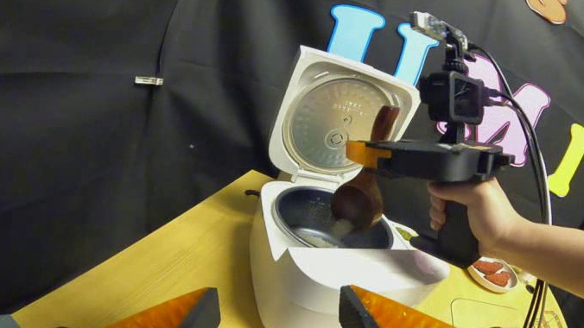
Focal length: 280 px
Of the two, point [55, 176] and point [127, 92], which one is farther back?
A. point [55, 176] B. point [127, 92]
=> B
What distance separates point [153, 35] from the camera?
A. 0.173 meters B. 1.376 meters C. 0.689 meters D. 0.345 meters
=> C
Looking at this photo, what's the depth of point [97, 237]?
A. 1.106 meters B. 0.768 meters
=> B
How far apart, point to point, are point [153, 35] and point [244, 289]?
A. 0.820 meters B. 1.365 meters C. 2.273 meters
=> A
